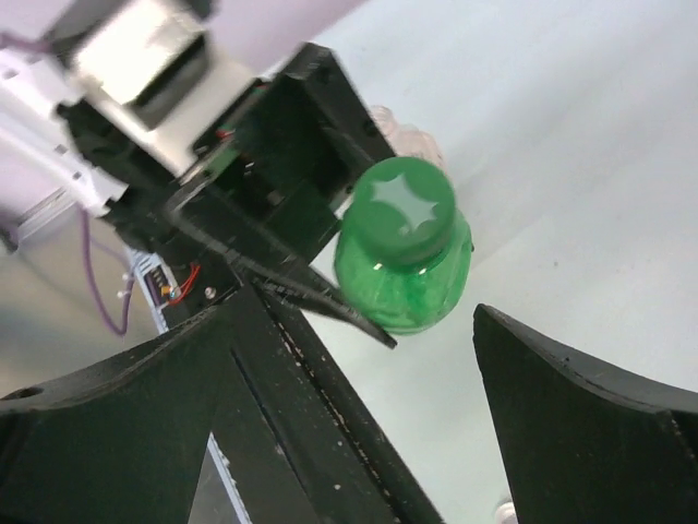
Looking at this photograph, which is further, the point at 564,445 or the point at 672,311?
the point at 672,311

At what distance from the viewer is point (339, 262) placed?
0.577 ft

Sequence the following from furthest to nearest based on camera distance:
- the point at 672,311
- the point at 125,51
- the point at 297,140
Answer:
the point at 672,311 → the point at 297,140 → the point at 125,51

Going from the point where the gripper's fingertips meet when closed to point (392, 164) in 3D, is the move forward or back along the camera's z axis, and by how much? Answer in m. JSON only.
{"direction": "back", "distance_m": 0.025}

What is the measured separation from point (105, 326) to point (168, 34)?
1.731 feet

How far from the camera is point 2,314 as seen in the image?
637 mm

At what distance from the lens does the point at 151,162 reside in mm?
299

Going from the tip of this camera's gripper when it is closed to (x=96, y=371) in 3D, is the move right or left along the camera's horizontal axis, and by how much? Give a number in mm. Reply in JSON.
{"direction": "left", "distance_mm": 53}

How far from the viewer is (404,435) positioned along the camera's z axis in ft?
1.35

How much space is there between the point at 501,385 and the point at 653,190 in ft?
1.50

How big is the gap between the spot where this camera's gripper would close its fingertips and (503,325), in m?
0.05

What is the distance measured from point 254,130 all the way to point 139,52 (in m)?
0.06

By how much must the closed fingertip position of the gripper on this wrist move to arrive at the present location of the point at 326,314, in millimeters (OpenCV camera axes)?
(-15, 12, 98)

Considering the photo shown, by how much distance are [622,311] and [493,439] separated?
17.6cm

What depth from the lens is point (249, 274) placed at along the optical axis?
232 mm

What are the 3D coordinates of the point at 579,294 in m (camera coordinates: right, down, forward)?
(0.228, 0.030, 0.428)

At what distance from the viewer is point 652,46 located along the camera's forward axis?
55.4 cm

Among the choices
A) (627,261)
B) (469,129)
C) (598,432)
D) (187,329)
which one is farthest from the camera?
(469,129)

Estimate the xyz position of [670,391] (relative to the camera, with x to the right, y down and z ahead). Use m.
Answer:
(0.056, 0.023, 0.075)

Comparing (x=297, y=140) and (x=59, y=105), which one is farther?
(x=59, y=105)

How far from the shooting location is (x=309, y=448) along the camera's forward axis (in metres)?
0.42

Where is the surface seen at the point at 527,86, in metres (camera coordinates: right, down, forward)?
(0.238, -0.243, 0.579)

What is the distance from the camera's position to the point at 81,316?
1.947 ft

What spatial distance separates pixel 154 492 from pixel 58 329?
62.4cm

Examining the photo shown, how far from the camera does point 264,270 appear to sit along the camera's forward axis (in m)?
0.21
